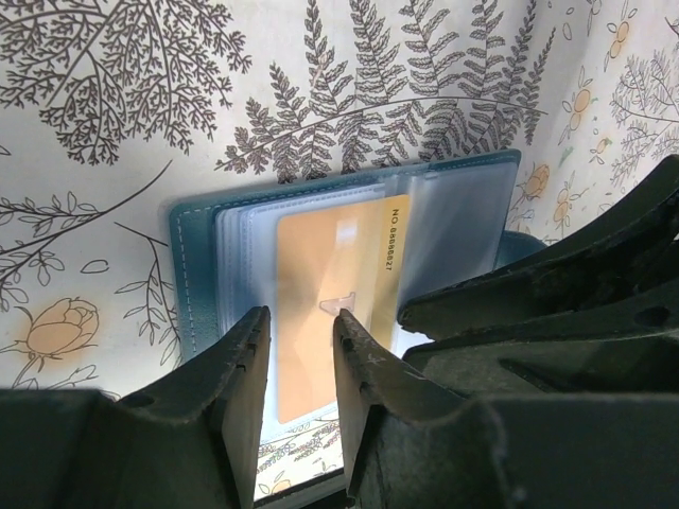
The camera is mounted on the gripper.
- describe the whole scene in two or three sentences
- A teal-edged card holder lies open on a whitish surface printed with dark ferns, branches and orange flowers. A tan card with a yellow strip and a printed number shows through its clear sleeve. Black gripper parts come in from the bottom and right, with two pointed fingertips over the card.
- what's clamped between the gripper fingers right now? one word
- nothing
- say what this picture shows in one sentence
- A black gripper is open over a teal card holder with clear sleeves and a tan-gold card, lying on a plant-patterned cloth.
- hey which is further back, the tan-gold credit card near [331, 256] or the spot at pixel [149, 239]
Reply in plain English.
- The tan-gold credit card near [331, 256], I'd say.
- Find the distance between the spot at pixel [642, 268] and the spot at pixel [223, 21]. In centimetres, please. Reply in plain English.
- It comes to 16.9 centimeters.
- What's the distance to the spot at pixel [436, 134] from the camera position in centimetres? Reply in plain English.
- Around 17.9 centimeters.
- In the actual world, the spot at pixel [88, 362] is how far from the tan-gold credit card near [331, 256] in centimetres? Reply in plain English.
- It's about 8.3 centimeters.
